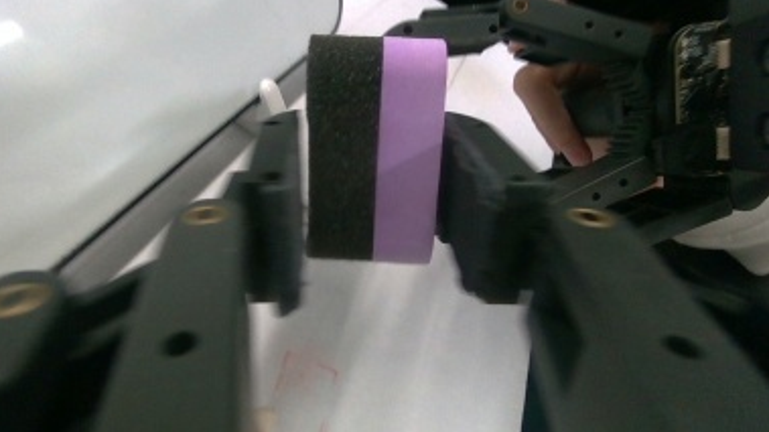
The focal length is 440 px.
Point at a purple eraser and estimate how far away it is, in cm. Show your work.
Position in the image: (416, 55)
Edges: (403, 260), (416, 39)
Size in the image = √((416 - 403)² + (260 - 39)²) = 221 px
Physical size ≈ 5.1 cm
Depth = focal length · physical size / size in the image = 440 · 5.1 / 221 = 10.2 cm
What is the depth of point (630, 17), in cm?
15.3
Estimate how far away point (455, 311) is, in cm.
23.6
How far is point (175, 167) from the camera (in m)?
0.183
